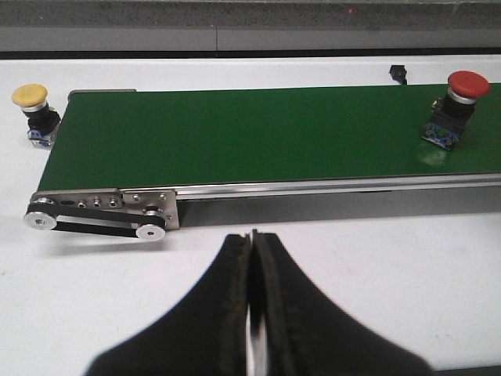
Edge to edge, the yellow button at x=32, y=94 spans 1.5 inches.
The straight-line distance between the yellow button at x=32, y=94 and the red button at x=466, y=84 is 18.4 inches.
